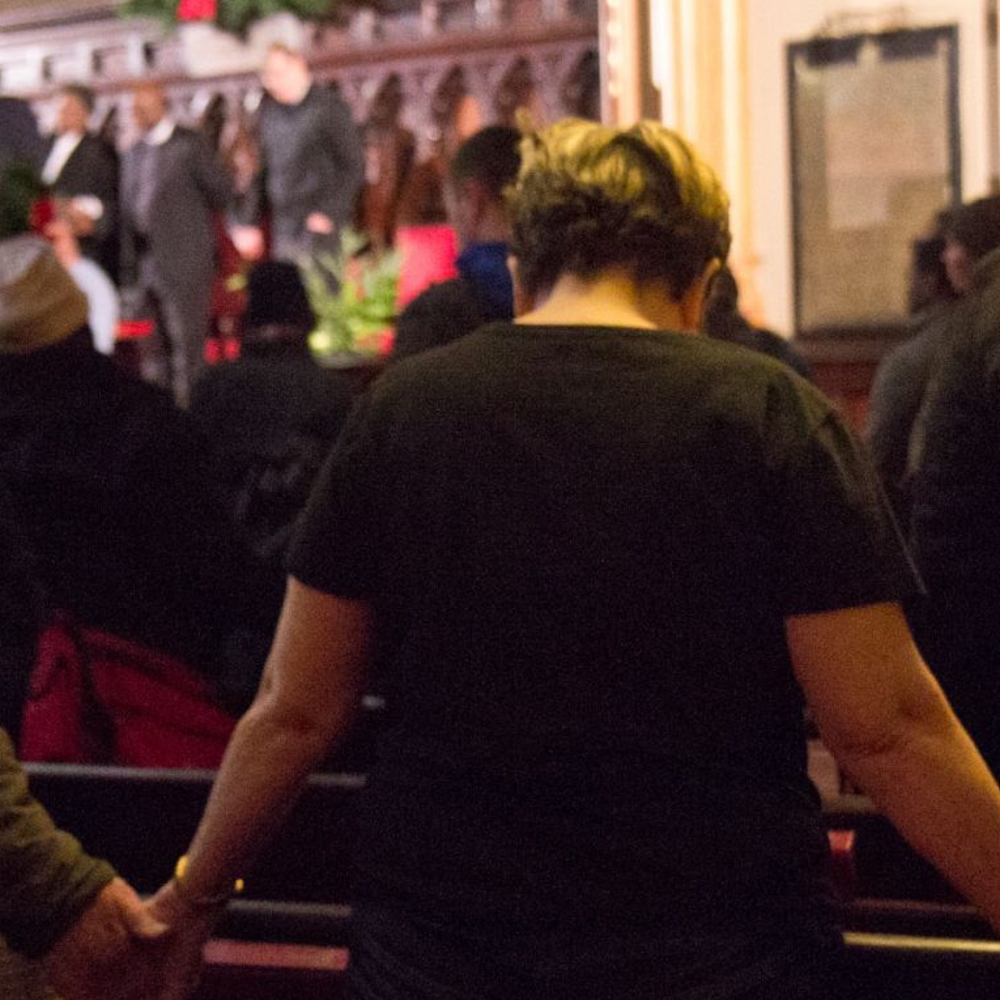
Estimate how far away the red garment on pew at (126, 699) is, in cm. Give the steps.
Edge pixels: (23, 717), (233, 718)
Physical size ≈ 28.7 cm
Size in pixels = √((233 − 23)² + (718 − 717)²) = 210 px
Focal length ≈ 2040 px
Depth = focal length × physical size ÷ size in pixels = 2040 × 28.7 ÷ 210 = 278.8 cm
